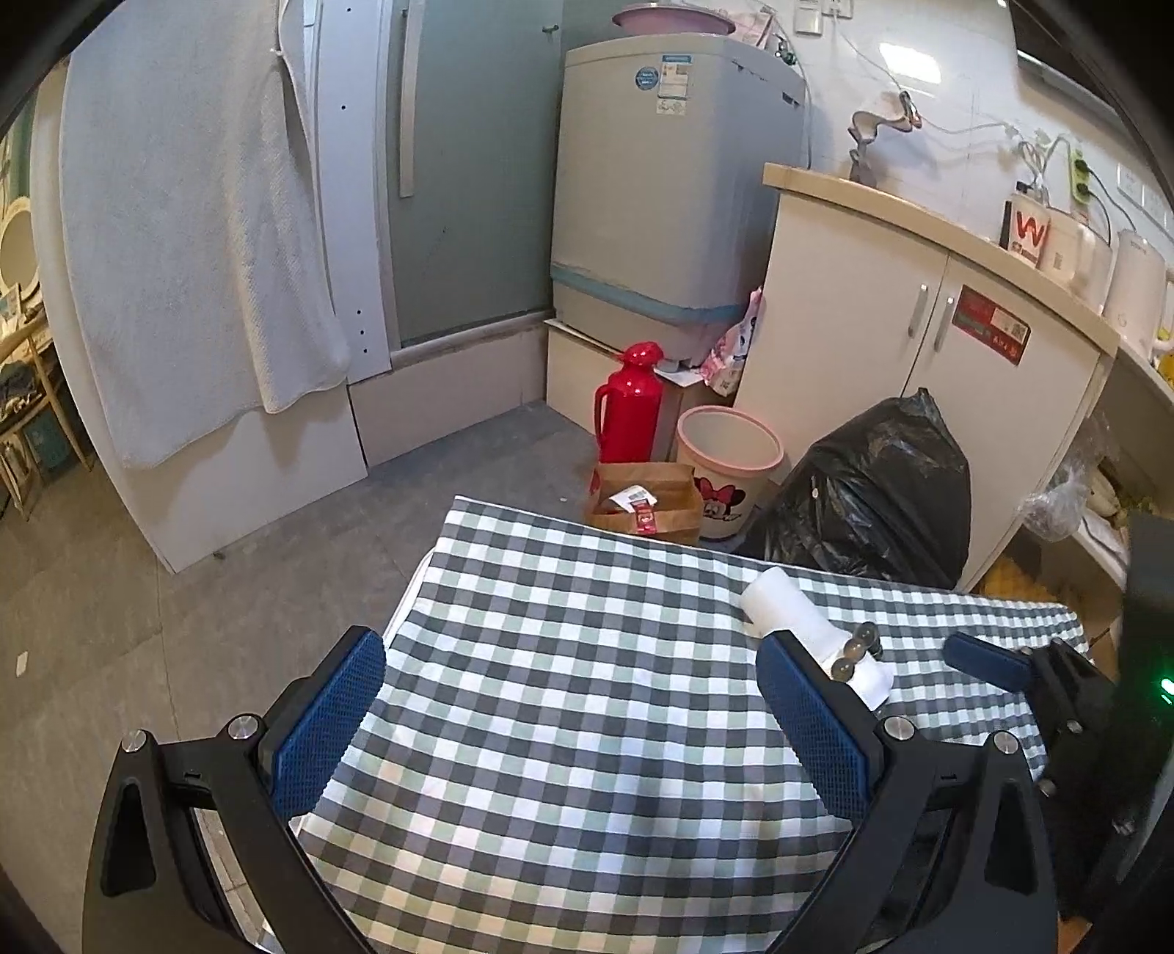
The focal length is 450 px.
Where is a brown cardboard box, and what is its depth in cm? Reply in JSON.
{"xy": [670, 481], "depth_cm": 74.8}
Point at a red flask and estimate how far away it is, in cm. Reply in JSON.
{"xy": [629, 395], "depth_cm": 89.2}
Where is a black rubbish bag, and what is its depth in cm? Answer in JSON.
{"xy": [874, 501], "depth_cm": 64.5}
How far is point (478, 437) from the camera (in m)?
1.24
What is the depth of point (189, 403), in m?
0.64
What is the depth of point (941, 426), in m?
0.56
